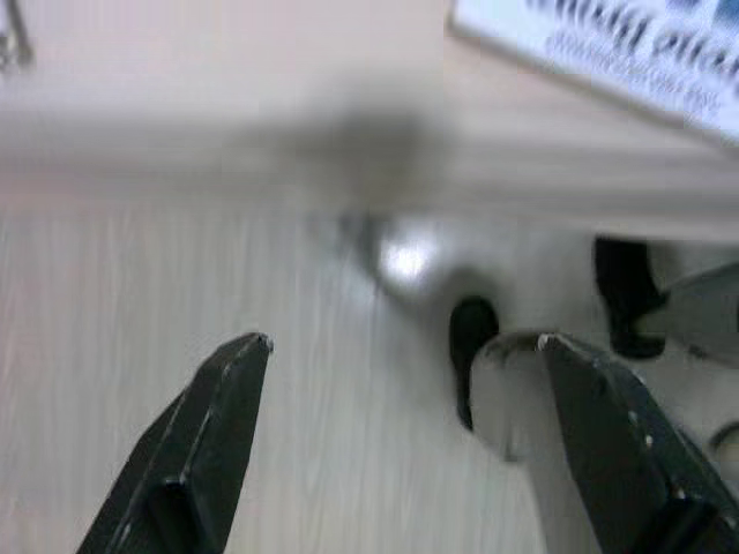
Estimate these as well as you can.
Q: From where this photo was taken, how far away is the surface at (8,328)? Use a full sentence.
A: The distance from the camera to the surface at (8,328) comes out to 0.71 meters.
Q: What's the distance from my viewpoint to the surface at (310,360)? Use a full sentence.
A: The distance from the camera to the surface at (310,360) comes out to 0.67 meters.
Q: For this image, determine the depth of the surface at (358,409). Use a full sentence.
A: Measured from the camera, the surface at (358,409) is 0.67 meters away.
Q: What's the range from the camera to the surface at (632,410)? Use a full sentence.
A: The surface at (632,410) lies at roughly 0.08 meters from the camera.
Q: How far is the surface at (310,360) to the surface at (632,410)? Use a full sentence.
A: The distance separating the surface at (310,360) and the surface at (632,410) is roughly 0.61 meters.
Q: Estimate how far the surface at (358,409) lies from the surface at (616,424) in the physical scene. Use a full sentence.
A: The distance separating the surface at (616,424) and the surface at (358,409) is roughly 0.62 meters.
Q: I'm trying to figure out if the surface at (616,424) or the surface at (607,90) is closer to the camera. Which? Use a full sentence.
A: From the camera's viewpoint, the closer of the surface at (616,424) and the surface at (607,90) is the surface at (616,424).
Q: In this picture, how far from the camera is the surface at (303,429)? Use a full sentence.
A: Looking through the camera, the surface at (303,429) is about 0.68 meters away.
